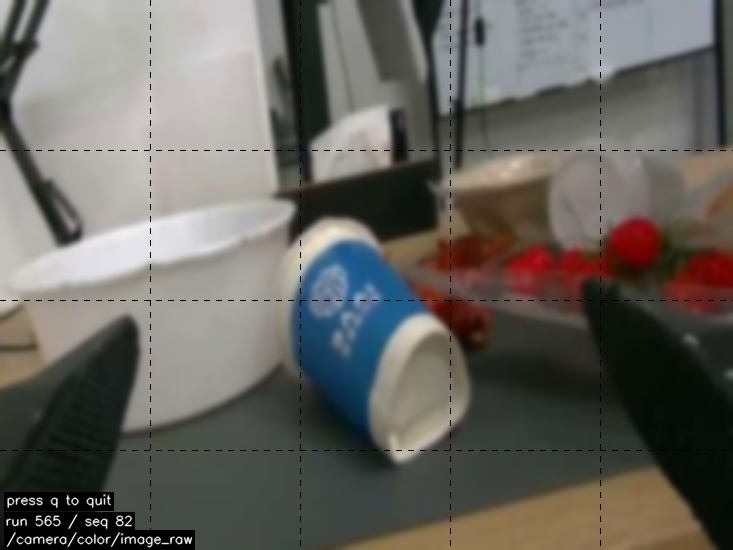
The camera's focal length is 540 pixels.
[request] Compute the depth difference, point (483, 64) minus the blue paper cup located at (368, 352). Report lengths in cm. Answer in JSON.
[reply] {"answer_cm": 235.9}
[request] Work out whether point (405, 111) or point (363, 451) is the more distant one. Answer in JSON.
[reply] {"answer": "point (405, 111)"}
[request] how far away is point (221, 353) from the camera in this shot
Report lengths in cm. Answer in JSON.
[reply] {"answer_cm": 36.0}
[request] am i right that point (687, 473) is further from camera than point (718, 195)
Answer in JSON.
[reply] {"answer": false}
